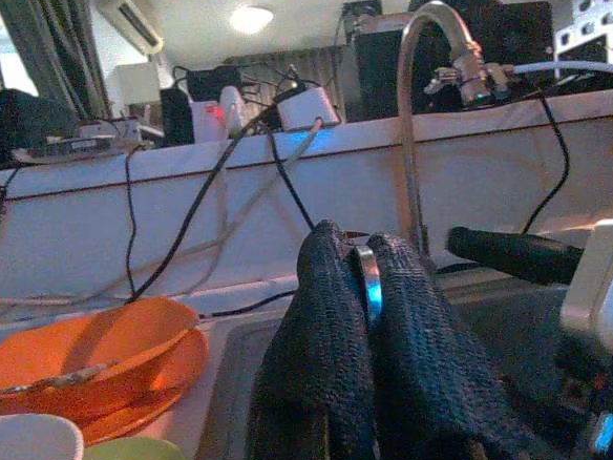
Prompt: Where along the depth axis is pixel (x=218, y=430), counting from the camera?
Response: About 33.9 centimetres.

Prompt: distance pixel (x=409, y=113) and the faucet @ (x=405, y=96)
Response: About 2.4 centimetres.

Prompt: I'm trying to tell which is farther from the camera, the faucet @ (x=405, y=96) or pixel (x=453, y=349).
Response: The faucet @ (x=405, y=96).

Prompt: Camera distance of pixel (x=409, y=113)?
Response: About 53.2 centimetres.

Prompt: i need the depth for pixel (x=304, y=125)
Response: About 53.9 centimetres.

